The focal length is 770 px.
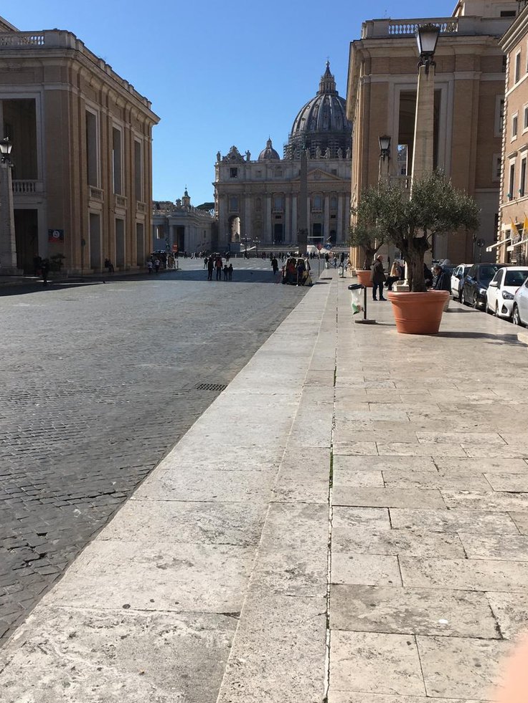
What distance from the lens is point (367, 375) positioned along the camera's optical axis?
9224 mm

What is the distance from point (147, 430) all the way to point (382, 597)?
3786 millimetres

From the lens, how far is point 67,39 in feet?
151

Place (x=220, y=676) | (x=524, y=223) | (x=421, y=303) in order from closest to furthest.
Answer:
(x=220, y=676) < (x=421, y=303) < (x=524, y=223)

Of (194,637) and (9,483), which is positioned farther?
(9,483)

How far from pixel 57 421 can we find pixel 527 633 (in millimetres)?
4927

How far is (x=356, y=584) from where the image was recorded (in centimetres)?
337

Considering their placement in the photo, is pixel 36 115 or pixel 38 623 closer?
pixel 38 623

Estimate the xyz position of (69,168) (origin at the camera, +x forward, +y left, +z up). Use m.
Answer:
(47.01, 11.97, 11.28)

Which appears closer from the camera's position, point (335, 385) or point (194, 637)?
point (194, 637)

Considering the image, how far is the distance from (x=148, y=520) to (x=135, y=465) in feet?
4.33

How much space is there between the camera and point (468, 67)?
50020mm

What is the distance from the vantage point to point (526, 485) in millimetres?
4812

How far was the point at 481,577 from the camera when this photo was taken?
135 inches

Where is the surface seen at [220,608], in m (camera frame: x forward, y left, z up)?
(3.28, 0.19, -1.09)

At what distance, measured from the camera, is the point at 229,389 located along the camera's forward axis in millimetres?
8468

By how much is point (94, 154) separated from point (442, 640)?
5251 centimetres

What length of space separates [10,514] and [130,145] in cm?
5864

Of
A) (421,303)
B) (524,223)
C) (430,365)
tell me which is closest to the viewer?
(430,365)

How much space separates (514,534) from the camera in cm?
396

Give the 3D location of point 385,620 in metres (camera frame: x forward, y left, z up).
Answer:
(3.02, -0.47, -1.05)

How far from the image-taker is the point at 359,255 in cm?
5166

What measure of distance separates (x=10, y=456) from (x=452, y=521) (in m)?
3.28
